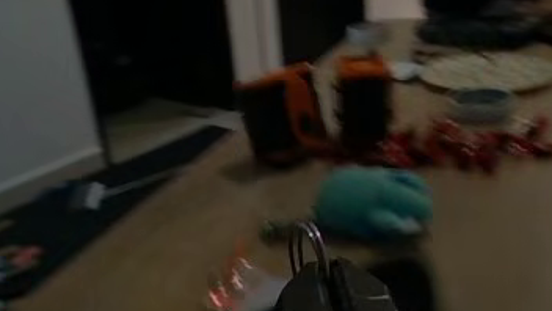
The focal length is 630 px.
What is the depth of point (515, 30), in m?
1.03
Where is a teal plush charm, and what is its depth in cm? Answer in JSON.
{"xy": [364, 201], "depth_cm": 52.4}
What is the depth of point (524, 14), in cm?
111.6
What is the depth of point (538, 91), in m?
0.85
